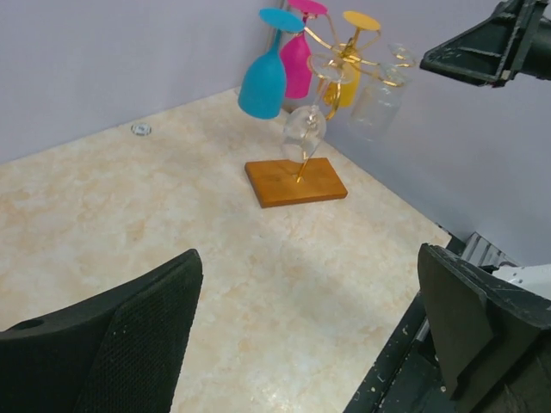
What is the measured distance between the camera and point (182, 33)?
80.9cm

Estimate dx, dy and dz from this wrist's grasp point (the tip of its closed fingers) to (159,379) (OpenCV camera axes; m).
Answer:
(-0.048, 0.030, -0.039)

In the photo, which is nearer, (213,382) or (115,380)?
(115,380)

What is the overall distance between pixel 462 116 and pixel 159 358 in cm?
86.4

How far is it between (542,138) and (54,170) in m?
0.952

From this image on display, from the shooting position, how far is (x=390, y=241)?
0.813m

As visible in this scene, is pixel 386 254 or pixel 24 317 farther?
pixel 386 254

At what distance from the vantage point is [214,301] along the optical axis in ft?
2.033

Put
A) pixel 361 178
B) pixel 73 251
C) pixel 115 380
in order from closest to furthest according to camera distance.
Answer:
pixel 115 380, pixel 73 251, pixel 361 178

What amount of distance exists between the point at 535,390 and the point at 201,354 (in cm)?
54.9

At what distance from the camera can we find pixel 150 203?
2.363 feet

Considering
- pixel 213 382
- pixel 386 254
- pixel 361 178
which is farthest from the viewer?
pixel 361 178

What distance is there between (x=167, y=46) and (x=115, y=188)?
0.318 metres

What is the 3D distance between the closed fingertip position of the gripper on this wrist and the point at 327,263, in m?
0.593

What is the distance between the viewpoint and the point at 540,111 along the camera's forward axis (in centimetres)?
69.3

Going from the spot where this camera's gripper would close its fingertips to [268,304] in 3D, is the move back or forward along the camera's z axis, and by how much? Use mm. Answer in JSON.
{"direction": "forward", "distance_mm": 492}

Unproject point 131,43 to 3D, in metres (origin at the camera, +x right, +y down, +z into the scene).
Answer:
(-0.272, -0.310, 0.735)

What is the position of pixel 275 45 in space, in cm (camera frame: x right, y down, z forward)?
(0.2, -26.8, 62.0)

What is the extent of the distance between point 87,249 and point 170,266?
57.2 centimetres

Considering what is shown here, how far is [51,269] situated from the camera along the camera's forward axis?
0.593 m

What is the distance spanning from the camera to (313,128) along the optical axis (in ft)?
2.053

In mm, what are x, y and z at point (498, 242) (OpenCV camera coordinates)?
(559, 90, 875)

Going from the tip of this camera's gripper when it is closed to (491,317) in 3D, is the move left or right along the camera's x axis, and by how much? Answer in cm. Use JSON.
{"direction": "right", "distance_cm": 3.6}

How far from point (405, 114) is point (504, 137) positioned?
0.235m

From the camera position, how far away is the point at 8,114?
2.143ft

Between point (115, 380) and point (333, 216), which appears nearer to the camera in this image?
point (115, 380)

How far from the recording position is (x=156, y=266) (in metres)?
0.638
